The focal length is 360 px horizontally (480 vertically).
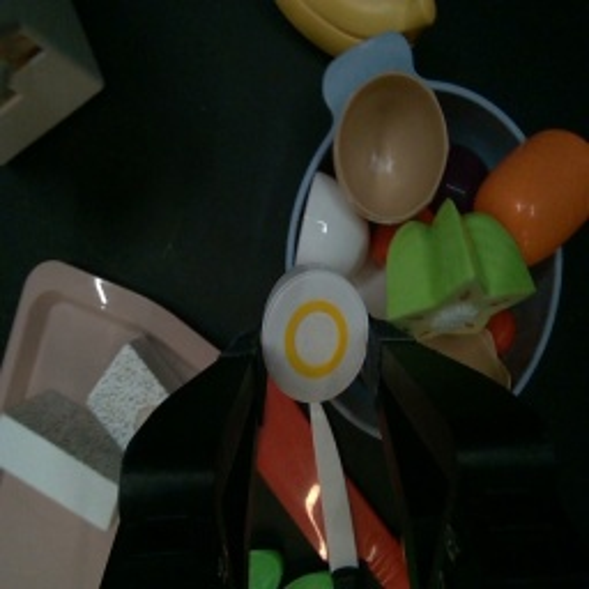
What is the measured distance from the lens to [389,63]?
0.17 metres

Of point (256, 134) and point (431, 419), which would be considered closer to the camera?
point (431, 419)

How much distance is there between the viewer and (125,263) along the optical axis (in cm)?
22.9

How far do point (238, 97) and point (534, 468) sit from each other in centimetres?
20.5

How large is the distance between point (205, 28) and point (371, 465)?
0.741ft

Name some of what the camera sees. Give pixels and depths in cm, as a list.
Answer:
- bowl (495, 139): 18.0 cm

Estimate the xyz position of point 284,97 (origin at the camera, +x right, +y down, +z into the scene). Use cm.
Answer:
(-0.6, -8.9, 21.7)

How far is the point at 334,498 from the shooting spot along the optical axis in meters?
0.22

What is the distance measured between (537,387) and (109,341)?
26.7 cm

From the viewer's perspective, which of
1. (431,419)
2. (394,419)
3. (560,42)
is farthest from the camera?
(560,42)

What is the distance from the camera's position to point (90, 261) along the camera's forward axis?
9.09 inches

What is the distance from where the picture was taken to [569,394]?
215 millimetres

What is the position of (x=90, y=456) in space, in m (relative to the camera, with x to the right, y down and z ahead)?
(-0.111, 0.066, 0.195)

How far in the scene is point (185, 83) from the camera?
221 mm

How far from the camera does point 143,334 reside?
22.3 centimetres

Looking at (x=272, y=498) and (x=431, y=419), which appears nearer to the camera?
(x=431, y=419)

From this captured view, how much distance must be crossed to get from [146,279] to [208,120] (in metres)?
0.08

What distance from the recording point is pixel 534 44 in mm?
205
